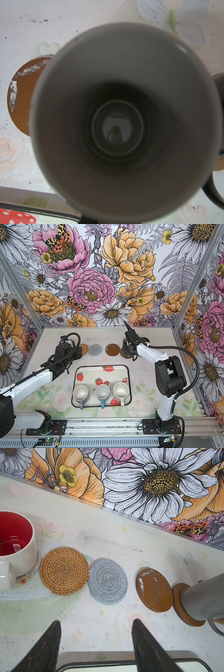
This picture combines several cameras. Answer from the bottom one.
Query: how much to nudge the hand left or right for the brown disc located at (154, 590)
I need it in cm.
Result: right: 15.4 cm
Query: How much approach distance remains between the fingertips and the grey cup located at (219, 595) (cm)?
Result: about 13.7 cm
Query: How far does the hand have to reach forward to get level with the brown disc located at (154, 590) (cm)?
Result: about 19.5 cm
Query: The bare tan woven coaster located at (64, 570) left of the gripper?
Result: yes
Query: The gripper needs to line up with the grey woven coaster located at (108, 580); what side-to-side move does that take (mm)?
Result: right: 28 mm
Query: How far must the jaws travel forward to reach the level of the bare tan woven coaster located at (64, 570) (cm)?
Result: about 17.9 cm
